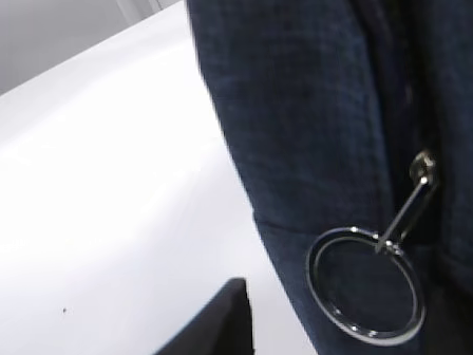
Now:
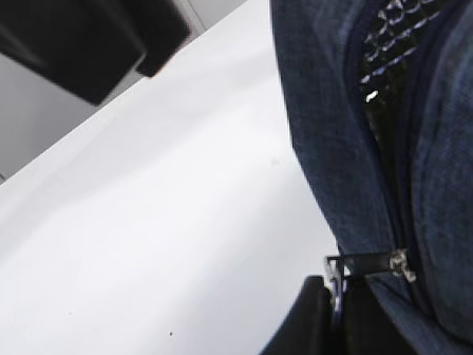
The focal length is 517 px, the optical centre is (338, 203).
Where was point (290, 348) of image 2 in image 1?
on the gripper
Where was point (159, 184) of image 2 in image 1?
[84, 157]
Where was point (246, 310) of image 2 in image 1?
[161, 293]
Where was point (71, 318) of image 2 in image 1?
out of view
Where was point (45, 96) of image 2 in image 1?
out of view
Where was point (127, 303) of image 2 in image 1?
[24, 280]
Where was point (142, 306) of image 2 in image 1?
[40, 285]
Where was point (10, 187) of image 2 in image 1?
out of view
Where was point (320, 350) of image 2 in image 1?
on the gripper
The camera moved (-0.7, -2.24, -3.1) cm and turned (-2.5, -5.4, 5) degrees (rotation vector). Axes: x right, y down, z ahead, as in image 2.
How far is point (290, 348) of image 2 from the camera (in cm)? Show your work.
Same point in image 1: it moves with the camera, so can't triangulate
Depth by eye: about 8.6 cm
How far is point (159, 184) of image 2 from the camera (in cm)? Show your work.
Same point in image 1: (84, 157)
Lens distortion: small
Without the rotation = (84, 157) rotated by (2.5, 5.4, -5) degrees = (137, 156)
Shift in y = 156 - 184 = -28 px
Pixels from centre = 156 - 203 = -47 px
Depth = (focal length * move down - pixels from centre * move ahead) / shift = (517 * (-2.24) - (-47) * (-3.1)) / (-28) = (-1158.08 - 145.7) / (-28) = -1303.78 / (-28) = 46.6 cm
